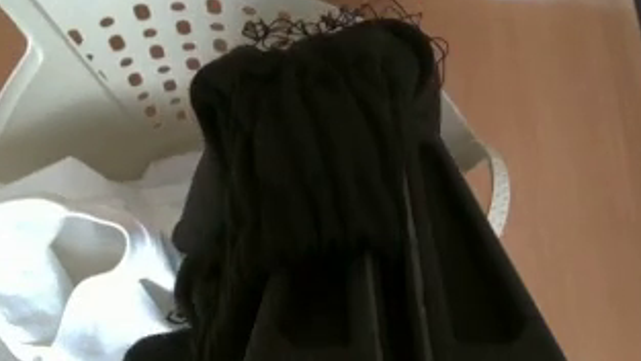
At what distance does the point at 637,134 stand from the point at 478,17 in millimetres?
286

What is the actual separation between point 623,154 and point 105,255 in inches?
28.68

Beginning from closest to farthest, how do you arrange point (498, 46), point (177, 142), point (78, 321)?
point (78, 321) → point (177, 142) → point (498, 46)

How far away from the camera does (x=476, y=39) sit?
99.3 centimetres

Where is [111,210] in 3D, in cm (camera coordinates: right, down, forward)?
(-15.7, 2.2, 51.0)

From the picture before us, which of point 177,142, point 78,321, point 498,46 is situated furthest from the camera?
point 498,46

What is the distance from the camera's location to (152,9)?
0.648 metres

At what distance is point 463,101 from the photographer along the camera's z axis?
3.136 ft

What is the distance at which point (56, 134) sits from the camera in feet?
2.150

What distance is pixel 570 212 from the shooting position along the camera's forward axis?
898 millimetres

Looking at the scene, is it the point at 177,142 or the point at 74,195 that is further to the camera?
the point at 177,142

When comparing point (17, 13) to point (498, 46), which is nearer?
point (17, 13)

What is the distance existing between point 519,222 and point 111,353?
0.586 m

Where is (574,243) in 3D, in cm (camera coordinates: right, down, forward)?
(33.5, 8.2, 88.2)

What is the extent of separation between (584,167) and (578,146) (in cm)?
3.2

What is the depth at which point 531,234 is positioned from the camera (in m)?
0.883

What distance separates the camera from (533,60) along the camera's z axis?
3.233 ft

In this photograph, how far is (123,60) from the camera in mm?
690

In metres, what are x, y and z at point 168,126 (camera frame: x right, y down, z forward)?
(-0.182, -0.066, 0.816)

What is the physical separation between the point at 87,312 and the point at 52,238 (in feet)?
0.218

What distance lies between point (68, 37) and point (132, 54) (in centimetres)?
7.6

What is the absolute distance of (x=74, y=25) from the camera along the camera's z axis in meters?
0.626
